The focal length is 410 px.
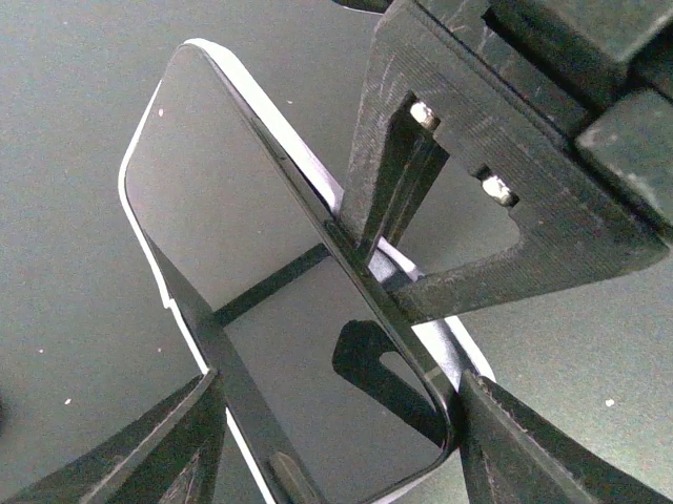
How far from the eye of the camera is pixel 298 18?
0.282 m

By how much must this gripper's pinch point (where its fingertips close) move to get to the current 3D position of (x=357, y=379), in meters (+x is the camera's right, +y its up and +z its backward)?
(0.004, 0.001, -0.011)

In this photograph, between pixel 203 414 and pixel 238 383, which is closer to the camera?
pixel 203 414

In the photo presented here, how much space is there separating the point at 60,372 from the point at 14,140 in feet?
0.556

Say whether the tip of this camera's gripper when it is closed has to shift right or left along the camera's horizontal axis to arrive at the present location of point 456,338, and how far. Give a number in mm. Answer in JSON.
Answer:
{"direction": "right", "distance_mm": 29}

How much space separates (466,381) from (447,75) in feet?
0.211

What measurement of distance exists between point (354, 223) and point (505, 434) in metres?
0.057

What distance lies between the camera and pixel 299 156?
0.119 metres

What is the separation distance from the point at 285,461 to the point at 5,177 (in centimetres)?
25.6

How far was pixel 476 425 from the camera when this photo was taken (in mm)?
92

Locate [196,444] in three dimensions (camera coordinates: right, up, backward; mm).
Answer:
(-31, -42, -90)

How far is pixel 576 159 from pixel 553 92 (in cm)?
1.1

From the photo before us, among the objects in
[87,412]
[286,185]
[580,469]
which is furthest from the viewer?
[87,412]

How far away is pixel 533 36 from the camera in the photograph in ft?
0.206

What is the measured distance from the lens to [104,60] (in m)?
0.290

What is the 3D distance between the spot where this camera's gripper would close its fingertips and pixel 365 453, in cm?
2.2

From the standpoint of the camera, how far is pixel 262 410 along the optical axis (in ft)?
0.417

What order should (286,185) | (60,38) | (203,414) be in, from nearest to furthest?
1. (203,414)
2. (286,185)
3. (60,38)

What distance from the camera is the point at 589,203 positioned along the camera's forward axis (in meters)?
0.063

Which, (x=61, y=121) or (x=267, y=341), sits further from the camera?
(x=61, y=121)

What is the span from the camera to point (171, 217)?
0.154 meters

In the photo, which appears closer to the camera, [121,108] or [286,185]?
[286,185]

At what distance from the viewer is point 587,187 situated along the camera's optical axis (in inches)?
2.44

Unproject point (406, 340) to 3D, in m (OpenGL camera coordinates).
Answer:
(0.016, -0.020, -0.097)

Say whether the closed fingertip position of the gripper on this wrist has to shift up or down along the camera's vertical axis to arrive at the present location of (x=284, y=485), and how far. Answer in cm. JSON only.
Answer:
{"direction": "down", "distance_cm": 3.5}

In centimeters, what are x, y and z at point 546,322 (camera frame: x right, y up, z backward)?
(9.0, -3.0, -17.8)

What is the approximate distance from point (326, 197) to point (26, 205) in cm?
22.3
